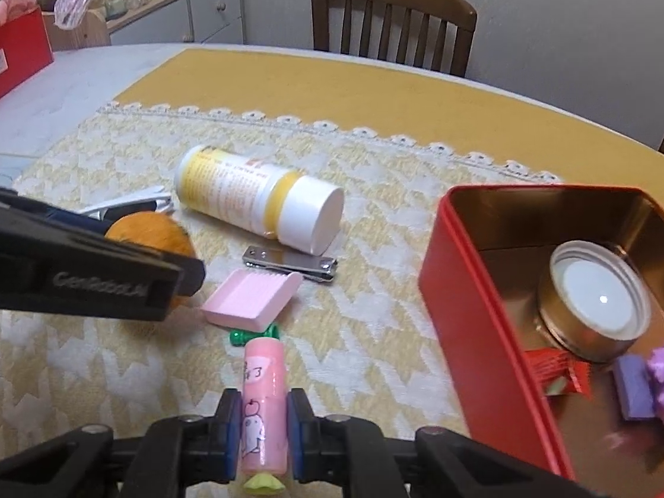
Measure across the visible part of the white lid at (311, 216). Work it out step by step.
Physical span ≈ 4.1 cm
Edge pixels: (300, 250), (323, 181)
Apparent span = √((323 - 300)² + (250 - 181)²) = 73 px
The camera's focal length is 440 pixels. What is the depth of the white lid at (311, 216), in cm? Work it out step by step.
Depth = focal length · physical span / apparent span = 440 · 4.1 / 73 = 24.7 cm
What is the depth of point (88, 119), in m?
0.42
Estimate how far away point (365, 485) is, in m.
0.07
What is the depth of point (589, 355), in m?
0.20
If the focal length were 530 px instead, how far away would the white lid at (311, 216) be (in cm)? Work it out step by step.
Depth = focal length · physical span / apparent span = 530 · 4.1 / 73 = 29.8 cm
